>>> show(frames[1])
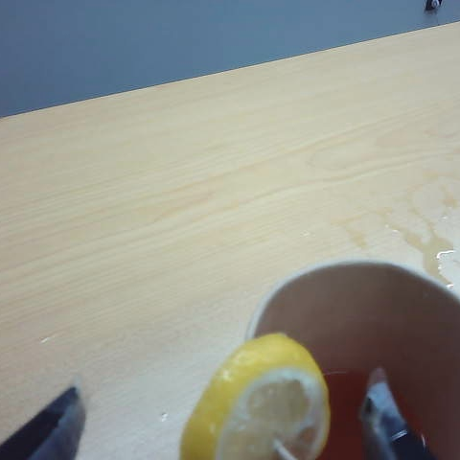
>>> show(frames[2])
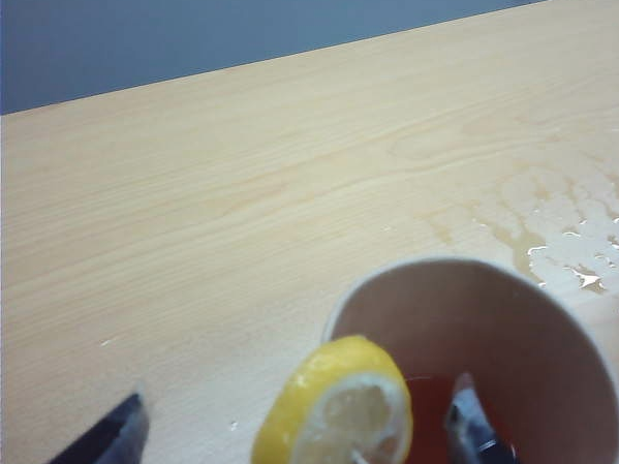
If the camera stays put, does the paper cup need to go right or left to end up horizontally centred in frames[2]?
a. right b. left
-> b. left
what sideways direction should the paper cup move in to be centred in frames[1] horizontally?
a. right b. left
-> b. left
